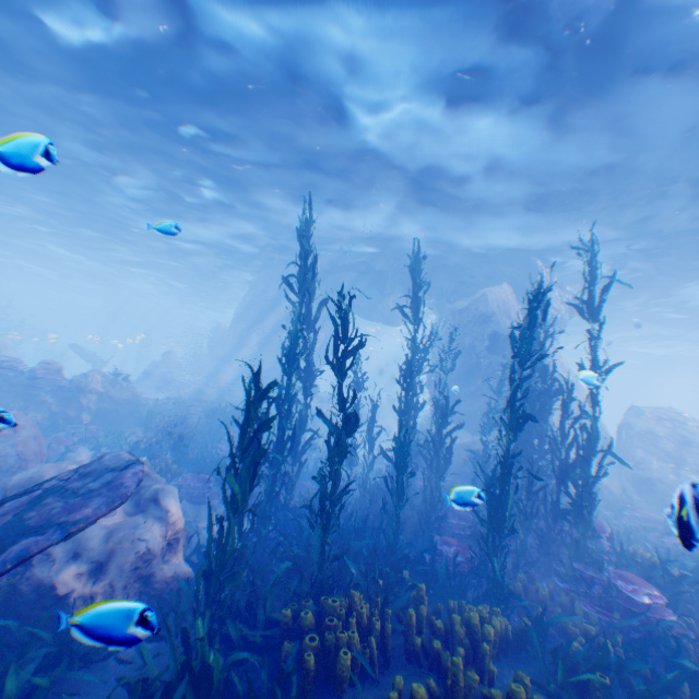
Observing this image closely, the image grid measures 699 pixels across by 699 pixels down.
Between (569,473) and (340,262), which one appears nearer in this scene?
(569,473)

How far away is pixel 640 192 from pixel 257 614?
17.1 meters

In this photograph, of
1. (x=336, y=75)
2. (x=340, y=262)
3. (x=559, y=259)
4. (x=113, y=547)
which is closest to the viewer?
(x=113, y=547)

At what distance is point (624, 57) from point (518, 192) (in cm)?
565

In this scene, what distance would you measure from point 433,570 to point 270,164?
590 inches

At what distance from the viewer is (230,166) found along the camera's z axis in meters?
14.8

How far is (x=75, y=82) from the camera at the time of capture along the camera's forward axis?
448 inches

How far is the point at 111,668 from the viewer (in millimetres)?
4750

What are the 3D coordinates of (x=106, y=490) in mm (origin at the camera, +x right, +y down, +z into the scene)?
(-3343, 1946, 4809)

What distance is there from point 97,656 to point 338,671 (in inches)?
140

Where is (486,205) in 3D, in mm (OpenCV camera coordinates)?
(5855, -6135, 14930)

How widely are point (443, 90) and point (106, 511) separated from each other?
39.5 feet

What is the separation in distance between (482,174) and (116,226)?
2370cm

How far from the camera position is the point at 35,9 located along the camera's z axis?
9078 millimetres

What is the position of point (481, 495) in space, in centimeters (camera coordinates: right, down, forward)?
(184, 204, 489)

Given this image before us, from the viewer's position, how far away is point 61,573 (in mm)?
5344

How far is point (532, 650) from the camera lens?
5.24 m

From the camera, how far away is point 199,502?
1141cm

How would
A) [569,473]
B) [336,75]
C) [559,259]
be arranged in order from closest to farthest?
[569,473] → [336,75] → [559,259]

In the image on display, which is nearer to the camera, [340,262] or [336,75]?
[336,75]

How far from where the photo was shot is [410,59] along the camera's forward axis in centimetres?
893

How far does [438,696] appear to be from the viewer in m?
4.11

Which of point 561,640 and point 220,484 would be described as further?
point 220,484
